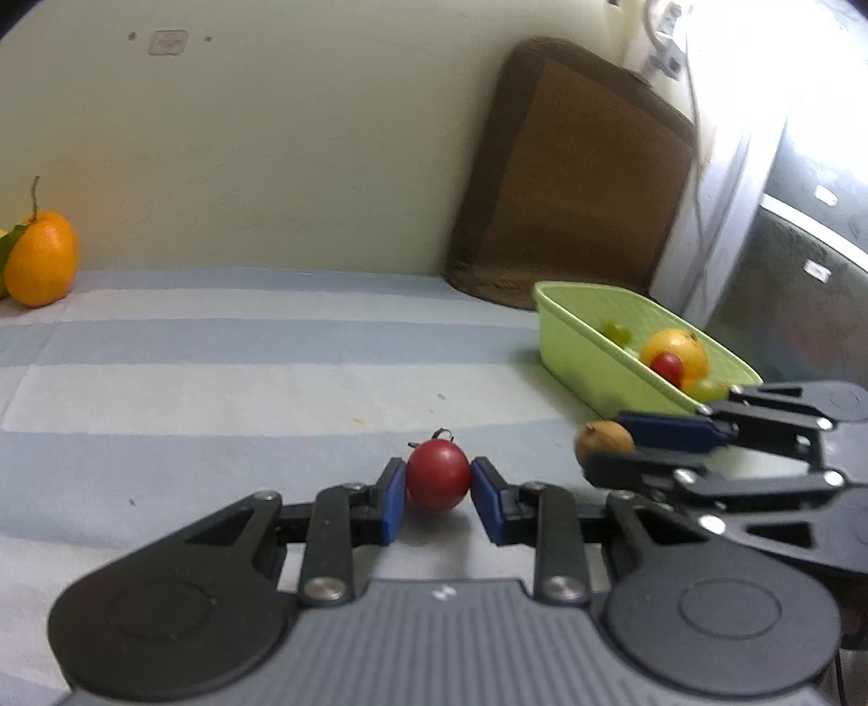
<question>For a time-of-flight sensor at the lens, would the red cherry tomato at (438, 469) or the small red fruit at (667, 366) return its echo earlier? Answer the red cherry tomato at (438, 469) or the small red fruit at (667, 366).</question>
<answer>the red cherry tomato</answer>
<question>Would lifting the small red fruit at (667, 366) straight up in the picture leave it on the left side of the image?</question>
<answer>no</answer>
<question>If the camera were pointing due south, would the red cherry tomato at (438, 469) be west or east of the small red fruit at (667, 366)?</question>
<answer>east</answer>
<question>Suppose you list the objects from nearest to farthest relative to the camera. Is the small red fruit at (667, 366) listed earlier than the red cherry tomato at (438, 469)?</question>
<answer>no</answer>
